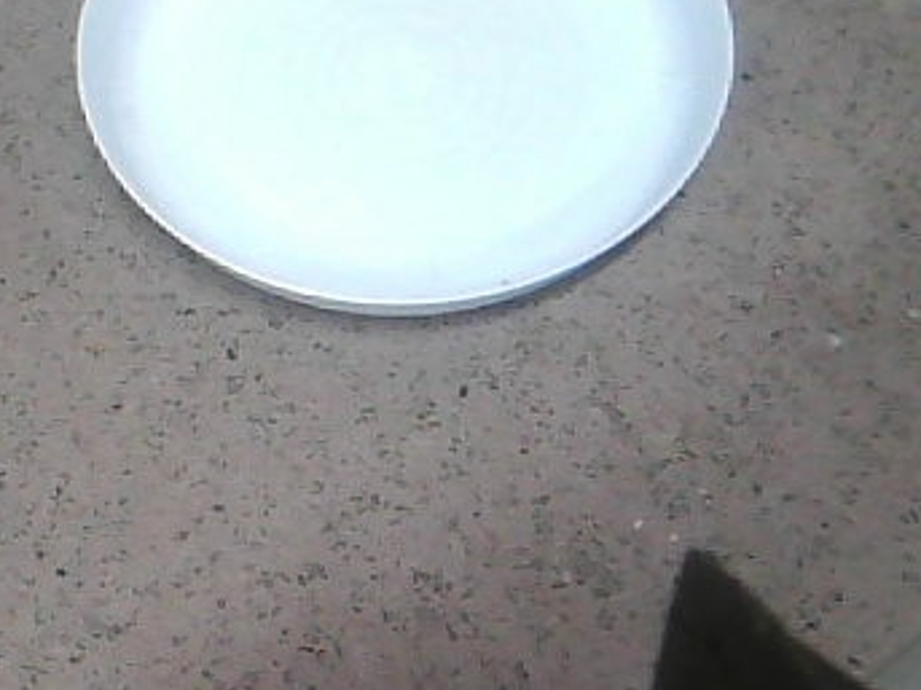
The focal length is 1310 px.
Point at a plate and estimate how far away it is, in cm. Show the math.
Position in the image: (404, 49)
Endpoints: (79, 60), (731, 60)
Size in the image = 731 − 79 = 652 px
True size ≈ 18.1 cm
Distance = focal length × true size ÷ size in the image = 1310 × 18.1 ÷ 652 = 36.4 cm
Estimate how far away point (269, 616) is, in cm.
31.1
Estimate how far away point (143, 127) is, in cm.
37.3
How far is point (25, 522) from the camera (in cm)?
32.7
